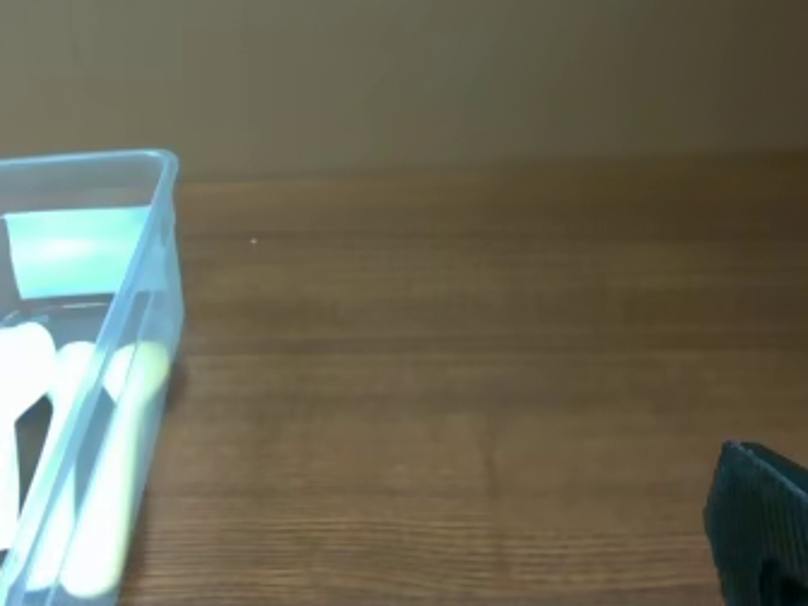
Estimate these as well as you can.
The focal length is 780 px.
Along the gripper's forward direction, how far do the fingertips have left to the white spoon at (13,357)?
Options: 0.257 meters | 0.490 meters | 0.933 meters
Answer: 0.257 meters
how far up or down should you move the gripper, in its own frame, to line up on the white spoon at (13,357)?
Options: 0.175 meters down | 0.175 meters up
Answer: 0.175 meters down
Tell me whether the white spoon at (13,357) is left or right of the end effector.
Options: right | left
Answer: left
